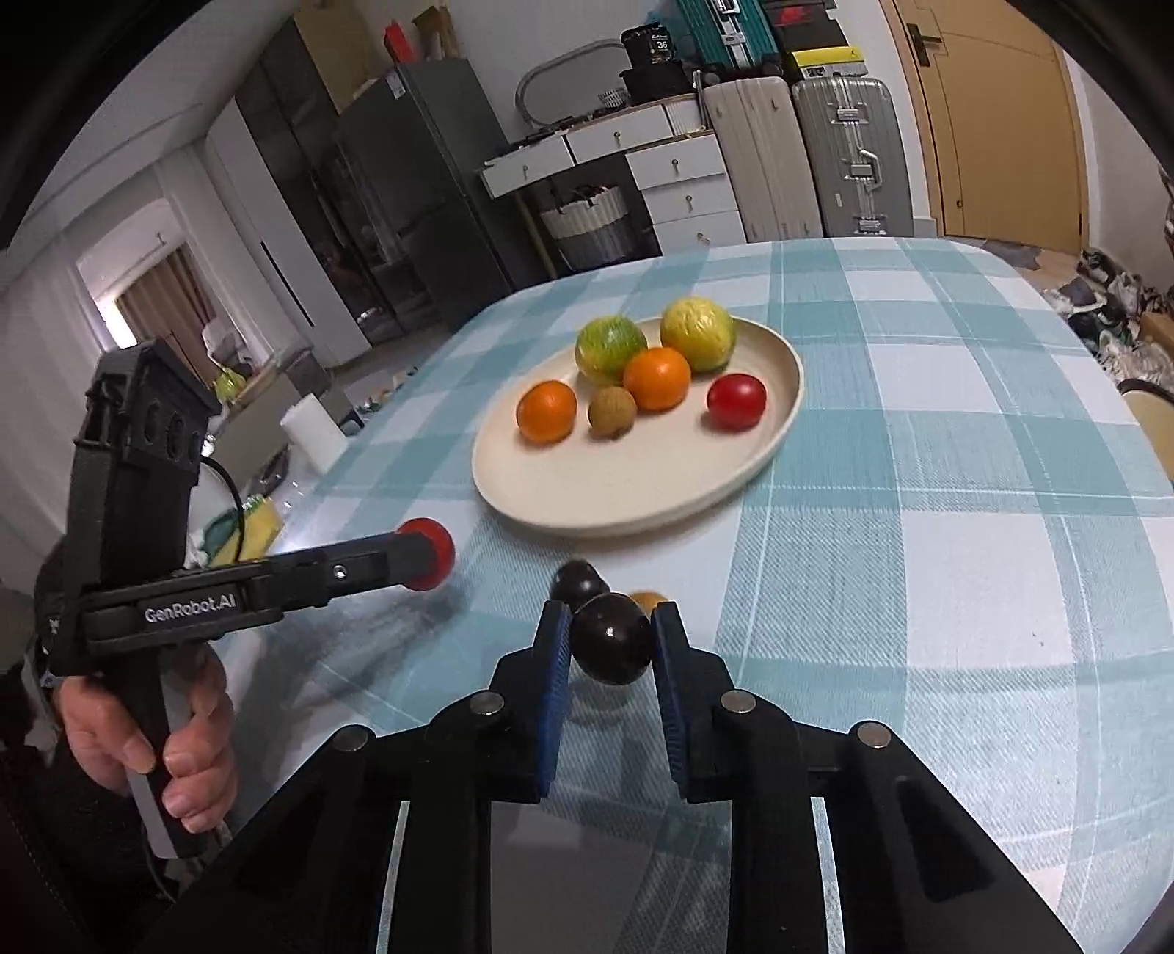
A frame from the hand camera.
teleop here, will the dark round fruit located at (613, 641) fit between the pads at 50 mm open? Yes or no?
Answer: yes
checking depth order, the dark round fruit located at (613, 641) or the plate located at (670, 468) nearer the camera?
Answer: the dark round fruit
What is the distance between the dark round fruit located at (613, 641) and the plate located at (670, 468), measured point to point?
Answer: ~133 mm
